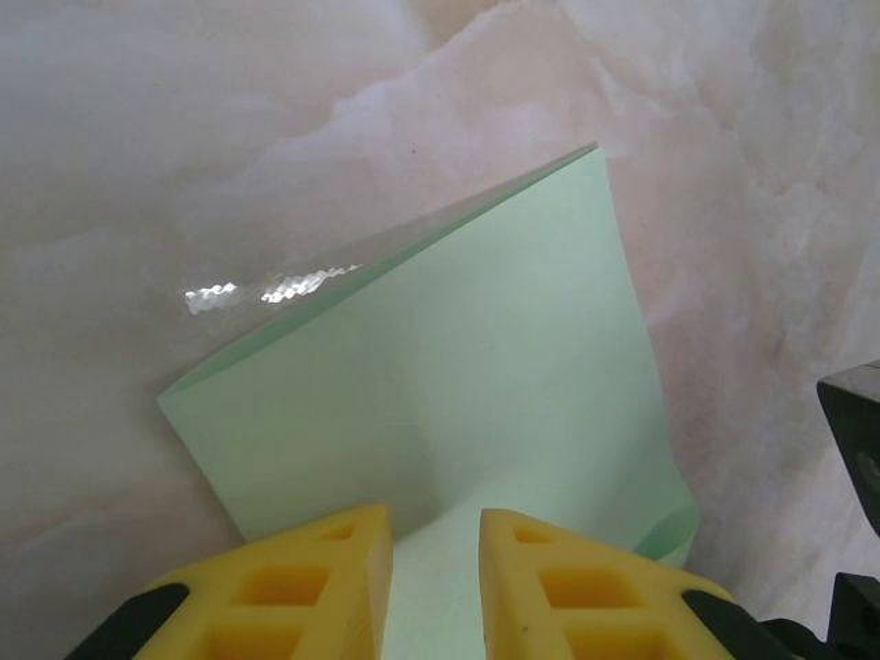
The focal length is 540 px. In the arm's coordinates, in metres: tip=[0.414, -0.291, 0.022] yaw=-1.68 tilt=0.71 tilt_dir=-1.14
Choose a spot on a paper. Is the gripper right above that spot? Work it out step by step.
Paper: pixel (475, 374)
Spot straight below the gripper: (423, 523)
Gap right in the picture ≈ 0.010 m
Gap up in the picture ≈ 0.026 m
Picture right, in the arm's axes = (cos(yaw), sin(yaw)) = (cos(-1.68), sin(-1.68)) = (-0.109, -0.994)
Picture up, in the arm's axes = (-sin(yaw), cos(yaw)) = (0.994, -0.109)
Move = gap right × picture right + gap up × picture up = 0.010 × (-0.109, -0.994) + 0.026 × (0.994, -0.109) = (0.025, -0.013) m
New position = tip + move = (0.414, -0.291) + (0.025, -0.013) = (0.439, -0.304) m
Distance to move = √(0.025² + (-0.013)²) = 0.028 m
Lined up (within 0.02 m)? 0.028 ≥ 0.02, so no
